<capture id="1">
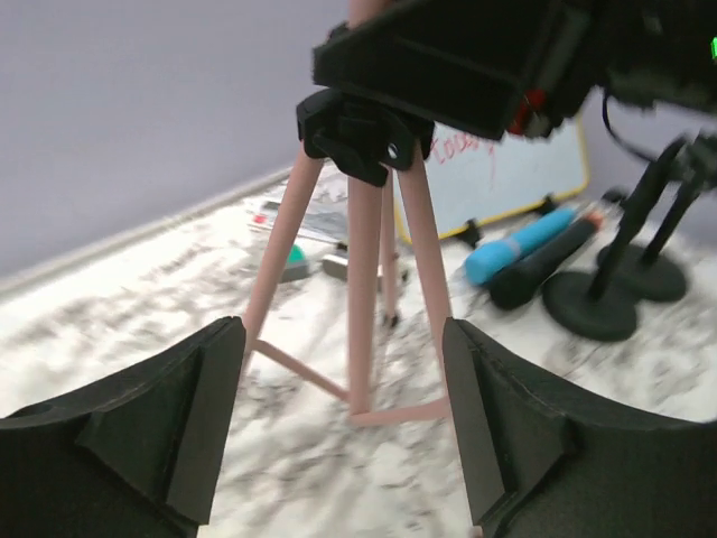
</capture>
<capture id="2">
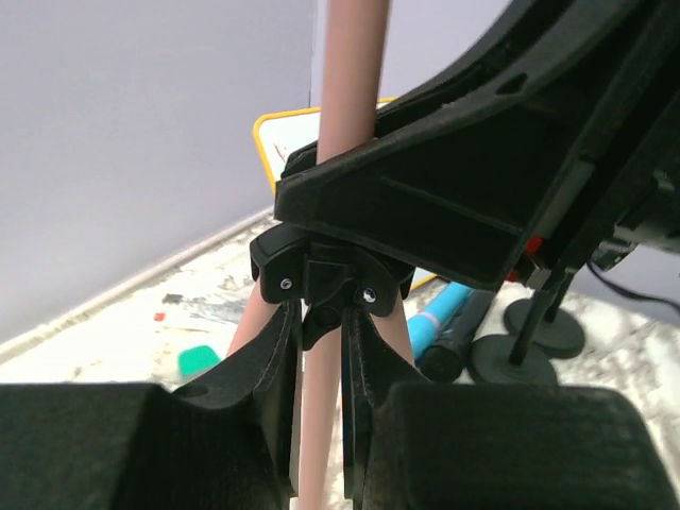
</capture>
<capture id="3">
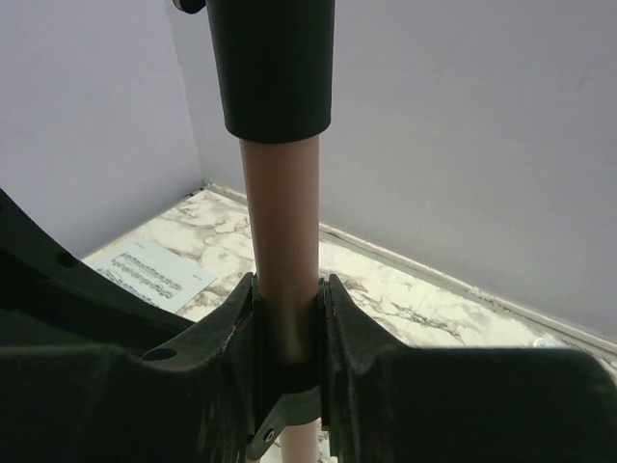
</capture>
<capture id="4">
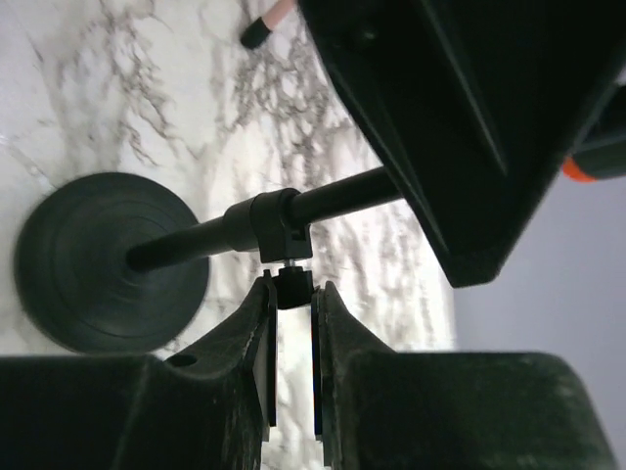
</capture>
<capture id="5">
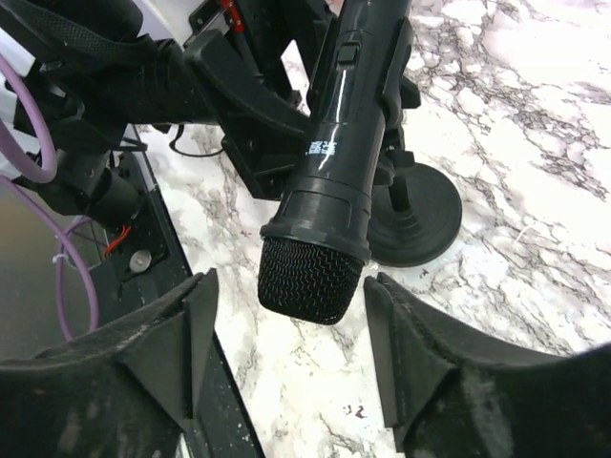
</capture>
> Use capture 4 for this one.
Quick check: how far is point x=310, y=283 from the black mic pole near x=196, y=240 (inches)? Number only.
2.6
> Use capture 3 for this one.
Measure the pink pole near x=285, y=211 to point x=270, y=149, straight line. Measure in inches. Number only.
0.6
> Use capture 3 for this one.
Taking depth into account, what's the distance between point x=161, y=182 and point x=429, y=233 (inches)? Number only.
21.5
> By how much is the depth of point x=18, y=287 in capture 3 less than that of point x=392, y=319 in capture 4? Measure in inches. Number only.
13.3
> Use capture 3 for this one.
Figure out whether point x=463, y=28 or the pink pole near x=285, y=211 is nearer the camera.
pink pole near x=285, y=211
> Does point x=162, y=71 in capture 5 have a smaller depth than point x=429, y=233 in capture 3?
yes
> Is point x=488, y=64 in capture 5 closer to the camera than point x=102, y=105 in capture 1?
yes
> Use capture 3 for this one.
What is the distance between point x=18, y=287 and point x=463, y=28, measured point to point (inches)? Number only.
18.3
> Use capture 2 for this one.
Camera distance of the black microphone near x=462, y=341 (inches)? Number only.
19.7
